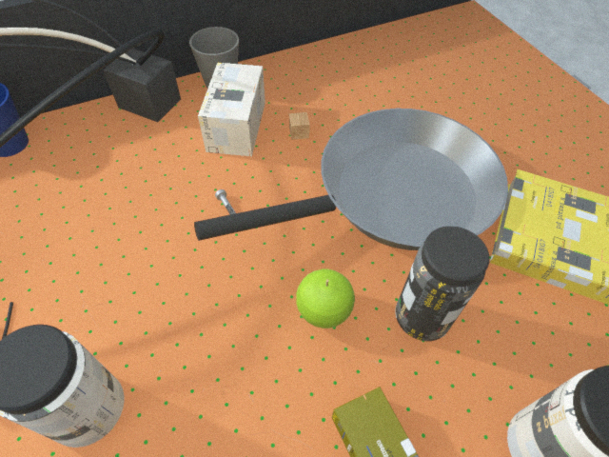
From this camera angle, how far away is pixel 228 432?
0.448 metres

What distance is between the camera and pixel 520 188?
59.6 cm

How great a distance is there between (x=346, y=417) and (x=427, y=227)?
0.271m

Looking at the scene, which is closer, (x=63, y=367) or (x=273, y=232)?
(x=63, y=367)

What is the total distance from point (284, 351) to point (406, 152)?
344mm

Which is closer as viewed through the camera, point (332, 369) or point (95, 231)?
point (332, 369)

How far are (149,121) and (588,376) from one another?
2.101ft

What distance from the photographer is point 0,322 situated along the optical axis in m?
0.511

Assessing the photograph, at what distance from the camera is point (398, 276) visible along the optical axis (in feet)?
1.813

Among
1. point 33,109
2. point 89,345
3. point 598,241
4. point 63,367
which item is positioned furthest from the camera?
point 598,241

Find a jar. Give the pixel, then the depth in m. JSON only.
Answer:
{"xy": [442, 282], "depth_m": 0.404}

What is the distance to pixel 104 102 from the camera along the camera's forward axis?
72.8 centimetres

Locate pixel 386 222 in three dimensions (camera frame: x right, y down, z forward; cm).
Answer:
(10.7, -0.8, 59.4)

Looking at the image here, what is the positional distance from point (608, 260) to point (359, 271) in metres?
0.290

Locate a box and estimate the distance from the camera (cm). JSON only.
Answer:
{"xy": [232, 109], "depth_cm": 61.9}

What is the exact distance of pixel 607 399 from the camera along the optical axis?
0.334 metres

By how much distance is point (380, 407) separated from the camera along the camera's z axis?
431 millimetres

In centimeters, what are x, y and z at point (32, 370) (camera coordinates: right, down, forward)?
(-20.7, 10.8, 34.9)

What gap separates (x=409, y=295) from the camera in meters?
0.459
